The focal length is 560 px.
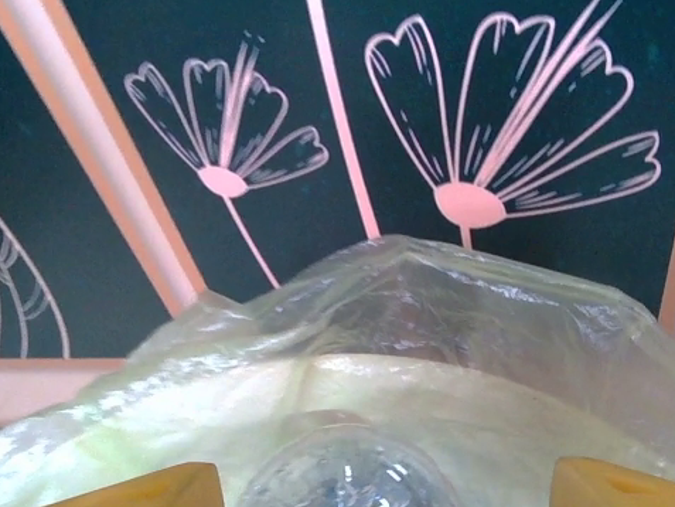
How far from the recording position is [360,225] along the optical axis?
34.8 cm

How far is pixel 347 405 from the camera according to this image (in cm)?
20.1

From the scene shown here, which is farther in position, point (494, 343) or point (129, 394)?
point (129, 394)

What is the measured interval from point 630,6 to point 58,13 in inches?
10.94

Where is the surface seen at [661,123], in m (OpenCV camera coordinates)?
(0.161, -0.064, 0.270)

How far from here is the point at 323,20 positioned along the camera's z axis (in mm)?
274

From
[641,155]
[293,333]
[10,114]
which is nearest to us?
[293,333]

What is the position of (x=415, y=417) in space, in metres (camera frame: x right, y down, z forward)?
(0.027, 0.058, 0.193)

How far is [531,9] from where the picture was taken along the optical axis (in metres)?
0.251

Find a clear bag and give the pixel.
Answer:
[416,292]

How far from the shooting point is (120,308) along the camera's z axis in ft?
1.472

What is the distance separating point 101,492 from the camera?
0.078 m

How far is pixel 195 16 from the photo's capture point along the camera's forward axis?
287 mm

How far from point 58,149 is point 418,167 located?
0.222 meters

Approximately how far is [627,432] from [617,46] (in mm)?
189

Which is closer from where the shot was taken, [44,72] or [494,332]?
[494,332]

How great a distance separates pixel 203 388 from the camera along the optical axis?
187 millimetres

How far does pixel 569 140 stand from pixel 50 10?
275mm
